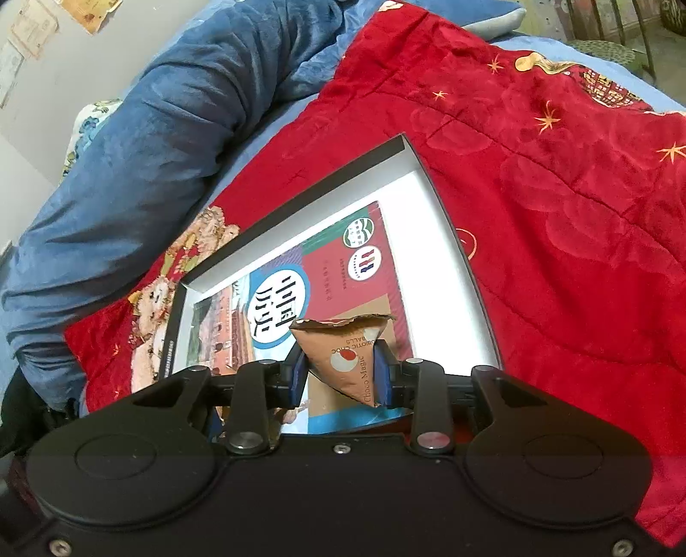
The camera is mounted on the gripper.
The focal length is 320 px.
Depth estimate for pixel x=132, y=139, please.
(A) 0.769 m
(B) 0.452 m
(B)
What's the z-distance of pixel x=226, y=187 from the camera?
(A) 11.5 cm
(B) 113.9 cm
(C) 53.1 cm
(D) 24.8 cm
(C)
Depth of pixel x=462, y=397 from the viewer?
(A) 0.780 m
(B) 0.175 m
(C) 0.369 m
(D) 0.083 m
(D)
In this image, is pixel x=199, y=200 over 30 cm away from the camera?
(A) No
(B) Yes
(B)
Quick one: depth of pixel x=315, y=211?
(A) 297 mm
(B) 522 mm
(A)
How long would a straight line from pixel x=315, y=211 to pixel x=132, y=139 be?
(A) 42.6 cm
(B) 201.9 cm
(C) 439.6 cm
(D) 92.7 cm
(A)
